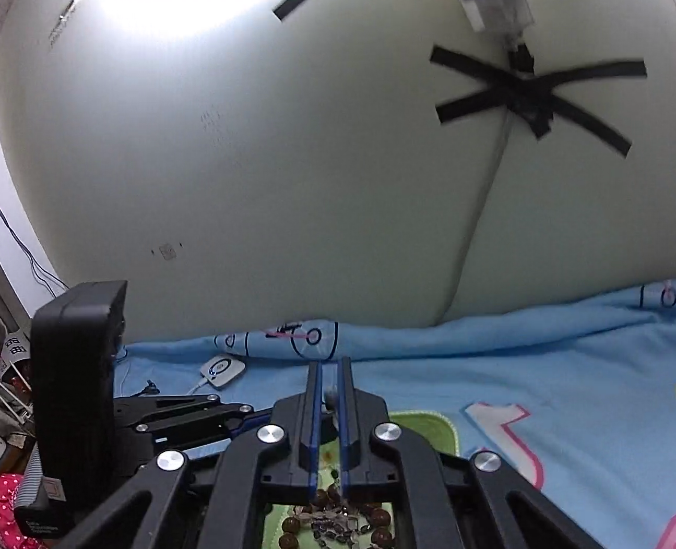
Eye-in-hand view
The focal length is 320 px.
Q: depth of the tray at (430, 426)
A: 21.7 cm from the camera.
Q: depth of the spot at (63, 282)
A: 64.8 cm from the camera.
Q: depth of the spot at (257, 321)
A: 45.4 cm from the camera.
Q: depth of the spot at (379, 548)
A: 16.2 cm from the camera.
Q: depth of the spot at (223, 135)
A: 31.8 cm from the camera.
